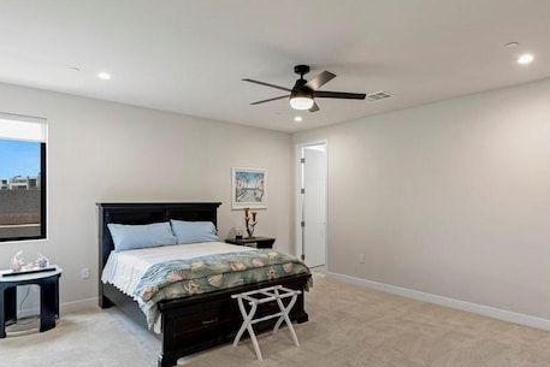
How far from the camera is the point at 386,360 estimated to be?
2897 mm

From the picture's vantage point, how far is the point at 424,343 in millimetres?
3213

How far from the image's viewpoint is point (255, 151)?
640 cm

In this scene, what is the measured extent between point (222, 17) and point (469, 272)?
12.9ft

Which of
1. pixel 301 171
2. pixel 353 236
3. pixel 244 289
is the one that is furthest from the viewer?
pixel 301 171

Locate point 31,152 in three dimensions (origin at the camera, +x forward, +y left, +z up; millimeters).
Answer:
(4487, 2888, 368)

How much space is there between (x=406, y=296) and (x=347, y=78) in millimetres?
3139

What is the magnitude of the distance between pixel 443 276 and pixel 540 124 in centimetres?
215

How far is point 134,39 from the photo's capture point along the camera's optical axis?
2964mm

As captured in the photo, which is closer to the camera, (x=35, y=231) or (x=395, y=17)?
(x=395, y=17)

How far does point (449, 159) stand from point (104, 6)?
4.01m

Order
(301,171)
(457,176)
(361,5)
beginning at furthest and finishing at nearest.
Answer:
(301,171) > (457,176) > (361,5)

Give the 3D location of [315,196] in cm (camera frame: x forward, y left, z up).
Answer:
(684, -83, -27)

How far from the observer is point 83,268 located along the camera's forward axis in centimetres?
467

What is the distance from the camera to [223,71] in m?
3.62

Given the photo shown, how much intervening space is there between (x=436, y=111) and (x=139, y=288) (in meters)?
4.11

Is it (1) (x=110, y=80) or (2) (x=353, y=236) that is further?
(2) (x=353, y=236)

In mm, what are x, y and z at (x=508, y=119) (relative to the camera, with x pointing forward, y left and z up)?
(3806, -2702, 737)

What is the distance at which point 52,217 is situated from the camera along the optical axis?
4495 mm

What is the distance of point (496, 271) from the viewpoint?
3.87 metres

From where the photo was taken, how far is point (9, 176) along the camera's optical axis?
14.3ft

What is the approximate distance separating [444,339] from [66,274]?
447cm

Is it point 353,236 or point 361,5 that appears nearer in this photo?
point 361,5
